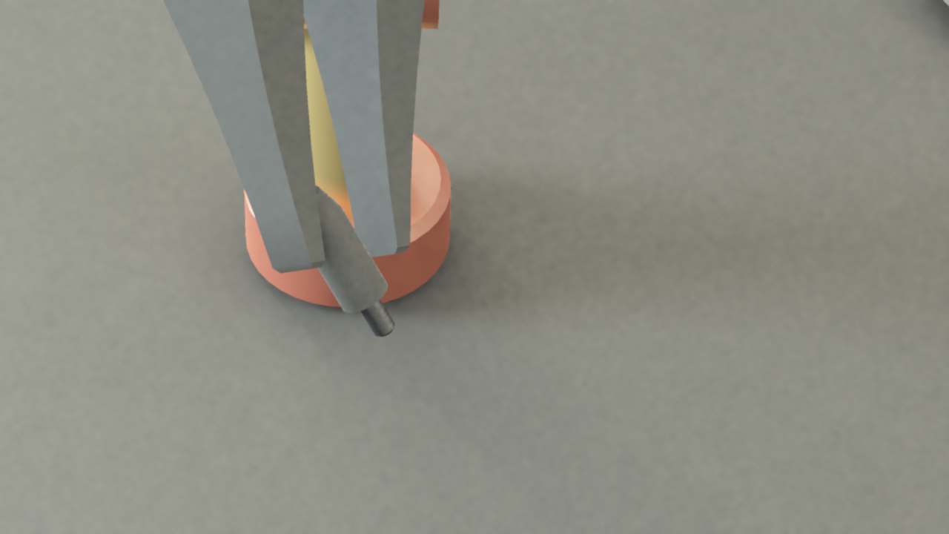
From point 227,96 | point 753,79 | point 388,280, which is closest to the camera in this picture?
point 227,96

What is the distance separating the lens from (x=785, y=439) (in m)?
1.249

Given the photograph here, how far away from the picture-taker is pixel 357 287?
78.1 centimetres

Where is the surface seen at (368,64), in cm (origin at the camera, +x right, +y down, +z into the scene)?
(-2.5, -4.8, 79.1)

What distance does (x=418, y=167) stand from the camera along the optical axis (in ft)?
4.268

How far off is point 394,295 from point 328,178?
57mm

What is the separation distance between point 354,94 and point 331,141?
459 mm

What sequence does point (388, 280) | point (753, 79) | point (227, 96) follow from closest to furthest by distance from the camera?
1. point (227, 96)
2. point (388, 280)
3. point (753, 79)

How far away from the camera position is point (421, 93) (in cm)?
138.6

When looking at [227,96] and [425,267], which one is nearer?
[227,96]

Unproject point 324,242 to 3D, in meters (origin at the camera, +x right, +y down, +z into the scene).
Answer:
(-0.035, -0.006, 0.775)

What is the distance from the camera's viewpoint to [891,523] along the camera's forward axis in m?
1.220

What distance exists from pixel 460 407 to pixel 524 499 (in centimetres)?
5.2

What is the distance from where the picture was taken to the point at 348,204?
1273 mm

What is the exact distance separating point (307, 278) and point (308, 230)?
0.517m

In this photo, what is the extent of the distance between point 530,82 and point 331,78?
59.9 centimetres

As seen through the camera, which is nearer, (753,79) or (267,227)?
(267,227)

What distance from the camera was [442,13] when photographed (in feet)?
4.671

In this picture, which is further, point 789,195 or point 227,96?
point 789,195

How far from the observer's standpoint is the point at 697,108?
1.383m

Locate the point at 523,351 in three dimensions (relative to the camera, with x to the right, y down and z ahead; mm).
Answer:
(19, 32, 1279)

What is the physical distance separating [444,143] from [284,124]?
1.984 ft

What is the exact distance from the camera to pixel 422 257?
1.288 metres
